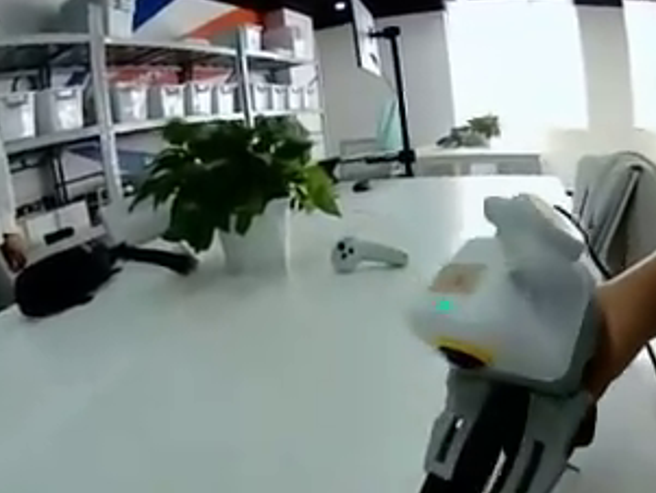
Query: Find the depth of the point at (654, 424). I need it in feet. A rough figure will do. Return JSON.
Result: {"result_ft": 1}
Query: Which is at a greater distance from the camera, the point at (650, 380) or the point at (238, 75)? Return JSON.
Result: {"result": "point at (238, 75)"}
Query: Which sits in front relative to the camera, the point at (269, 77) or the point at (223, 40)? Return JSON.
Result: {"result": "point at (223, 40)"}
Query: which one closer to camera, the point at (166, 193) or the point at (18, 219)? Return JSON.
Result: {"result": "point at (166, 193)"}
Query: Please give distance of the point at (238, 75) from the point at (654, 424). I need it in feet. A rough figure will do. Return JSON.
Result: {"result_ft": 12}
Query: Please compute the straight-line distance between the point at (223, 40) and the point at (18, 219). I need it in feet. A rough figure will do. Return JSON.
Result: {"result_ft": 7}
